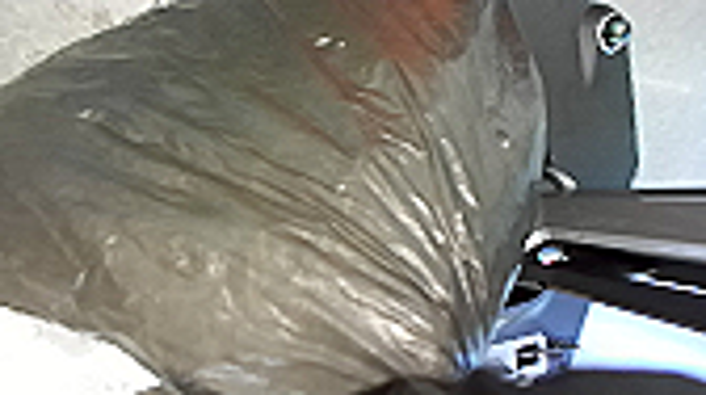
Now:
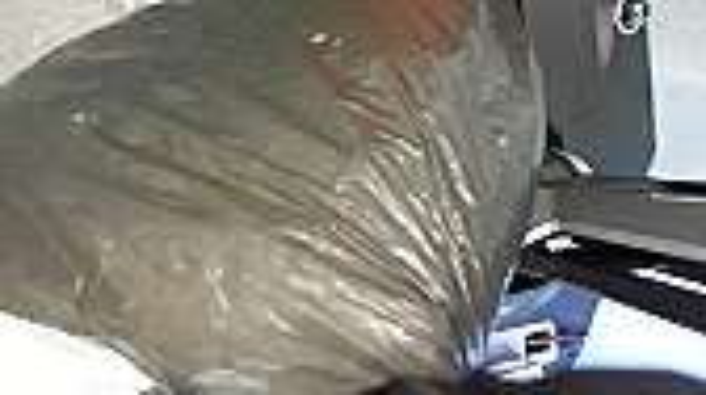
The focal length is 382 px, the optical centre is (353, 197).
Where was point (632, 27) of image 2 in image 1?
[614, 45]
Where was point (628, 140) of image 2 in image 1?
[612, 155]
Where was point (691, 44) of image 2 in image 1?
[670, 58]
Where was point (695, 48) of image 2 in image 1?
[674, 62]
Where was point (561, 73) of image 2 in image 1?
[547, 90]
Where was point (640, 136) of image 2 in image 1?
[624, 151]
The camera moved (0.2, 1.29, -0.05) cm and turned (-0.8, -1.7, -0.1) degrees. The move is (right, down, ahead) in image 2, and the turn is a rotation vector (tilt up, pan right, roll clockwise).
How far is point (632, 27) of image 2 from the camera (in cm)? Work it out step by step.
Match in image 1: (614, 45)
Lens distortion: small
With the camera's turn undone = (614, 45) rotated by (0.8, 1.7, 0.1) degrees = (633, 36)
Disparity in y = 36 − 27 = 9 px, too small to triangulate
Estimated depth ≈ 53.6 cm
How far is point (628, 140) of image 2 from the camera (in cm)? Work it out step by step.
Match in image 1: (612, 155)
Lens distortion: small
With the camera's turn undone = (612, 155) rotated by (0.8, 1.7, 0.1) degrees = (629, 149)
Disparity in y = 149 − 140 = 9 px, too small to triangulate
Estimated depth ≈ 54.7 cm
